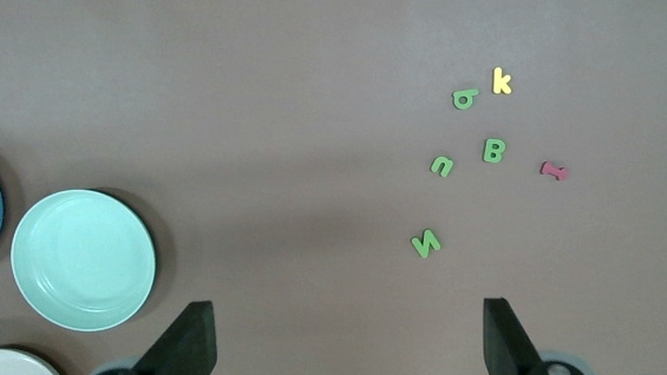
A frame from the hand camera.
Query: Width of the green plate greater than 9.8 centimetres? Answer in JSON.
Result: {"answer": true}
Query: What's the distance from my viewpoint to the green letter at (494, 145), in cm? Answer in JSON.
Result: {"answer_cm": 60.2}
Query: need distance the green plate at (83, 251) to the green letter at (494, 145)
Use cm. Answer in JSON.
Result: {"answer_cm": 58.5}
